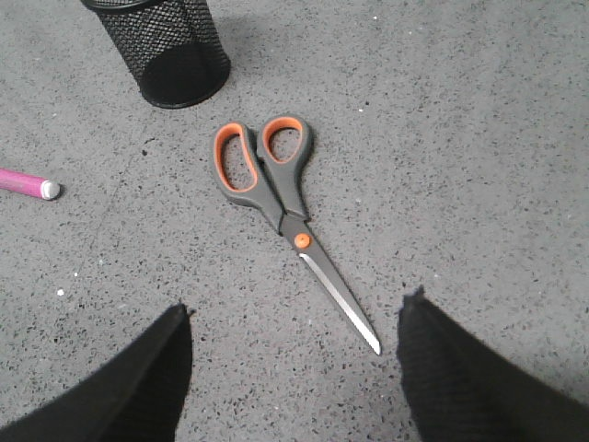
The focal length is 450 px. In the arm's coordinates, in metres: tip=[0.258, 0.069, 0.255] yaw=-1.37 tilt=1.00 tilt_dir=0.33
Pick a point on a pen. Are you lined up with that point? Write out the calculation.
Pen: at (35, 186)
Going straight down, the gripper lands at: (357, 431)
Error right in the picture ~ -0.221 m
Error up in the picture ~ 0.179 m
Picture right, in the arm's axes = (cos(yaw), sin(yaw)) = (cos(-1.37), sin(-1.37)) = (0.199, -0.980)
Picture up, in the arm's axes = (-sin(yaw), cos(yaw)) = (0.980, 0.199)
Move = error right * picture right + error up * picture up = -0.221 * (0.199, -0.980) + 0.179 * (0.980, 0.199) = (0.131, 0.252) m
New position = tip + move = (0.258, 0.069) + (0.131, 0.252) = (0.389, 0.321) m
Length of the move = sqrt(0.131**2 + 0.252**2) = 0.284 m
Lined up (within 0.02 m)? 0.284 >= 0.02, so no
